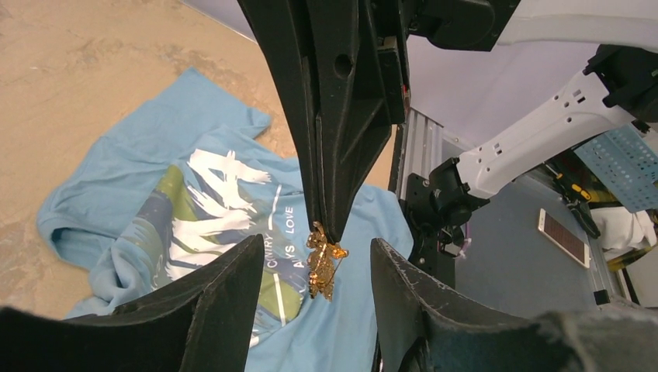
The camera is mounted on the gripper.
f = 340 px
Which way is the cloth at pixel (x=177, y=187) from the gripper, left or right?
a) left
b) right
a
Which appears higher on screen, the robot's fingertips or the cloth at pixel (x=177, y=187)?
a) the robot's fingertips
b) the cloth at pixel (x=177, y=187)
b
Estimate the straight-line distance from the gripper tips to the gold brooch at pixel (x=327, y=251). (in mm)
12 millimetres.
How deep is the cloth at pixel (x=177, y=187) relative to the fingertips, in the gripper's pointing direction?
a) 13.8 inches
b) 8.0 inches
b
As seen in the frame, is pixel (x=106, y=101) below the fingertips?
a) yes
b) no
b
